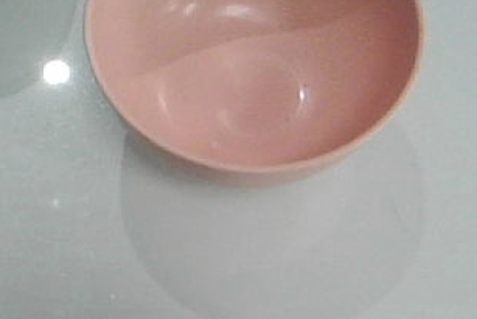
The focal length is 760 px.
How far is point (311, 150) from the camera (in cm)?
32.6
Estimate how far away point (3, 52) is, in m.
0.37
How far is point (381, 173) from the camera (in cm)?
35.0
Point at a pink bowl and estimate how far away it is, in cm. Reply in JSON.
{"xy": [254, 31], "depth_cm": 36.2}
